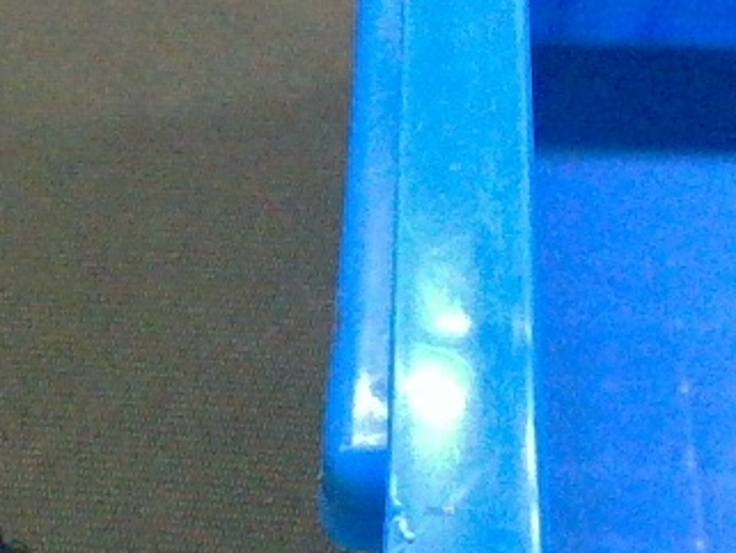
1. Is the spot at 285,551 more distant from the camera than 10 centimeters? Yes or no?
Yes.
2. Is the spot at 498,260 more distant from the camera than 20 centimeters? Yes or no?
No.
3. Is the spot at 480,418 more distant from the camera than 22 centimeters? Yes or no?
No.
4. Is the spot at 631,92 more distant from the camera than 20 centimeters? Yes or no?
Yes.
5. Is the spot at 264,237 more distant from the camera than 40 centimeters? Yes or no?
No.
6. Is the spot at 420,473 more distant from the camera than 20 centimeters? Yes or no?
No.
